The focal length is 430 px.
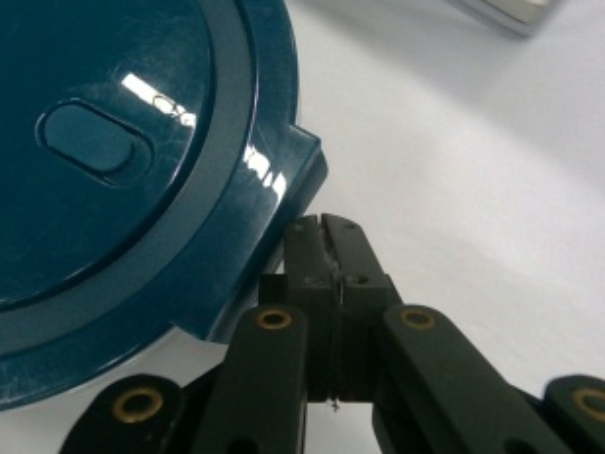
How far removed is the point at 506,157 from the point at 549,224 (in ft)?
0.099

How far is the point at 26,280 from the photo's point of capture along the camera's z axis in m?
0.088

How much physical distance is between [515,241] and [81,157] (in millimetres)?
149

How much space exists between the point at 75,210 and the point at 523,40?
0.616 feet

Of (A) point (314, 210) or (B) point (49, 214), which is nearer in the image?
(B) point (49, 214)

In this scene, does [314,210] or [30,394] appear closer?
[30,394]

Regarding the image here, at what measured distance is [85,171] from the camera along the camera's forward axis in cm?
9.4

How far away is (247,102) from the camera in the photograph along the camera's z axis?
0.332 ft

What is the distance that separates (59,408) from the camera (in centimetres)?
14.3

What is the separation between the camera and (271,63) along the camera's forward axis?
0.105m

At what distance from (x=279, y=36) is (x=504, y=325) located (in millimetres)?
124

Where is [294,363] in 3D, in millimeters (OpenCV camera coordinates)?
(-1, 19, 61)

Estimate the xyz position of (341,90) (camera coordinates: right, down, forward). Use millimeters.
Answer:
(16, -57, 179)

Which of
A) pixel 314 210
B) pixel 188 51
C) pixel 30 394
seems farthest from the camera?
pixel 314 210

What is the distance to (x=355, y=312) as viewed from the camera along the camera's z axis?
7.9cm

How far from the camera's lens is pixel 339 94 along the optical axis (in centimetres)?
17.8

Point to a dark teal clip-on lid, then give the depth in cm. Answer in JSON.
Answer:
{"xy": [47, 188], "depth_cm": 9.3}

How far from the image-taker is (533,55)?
0.183 m
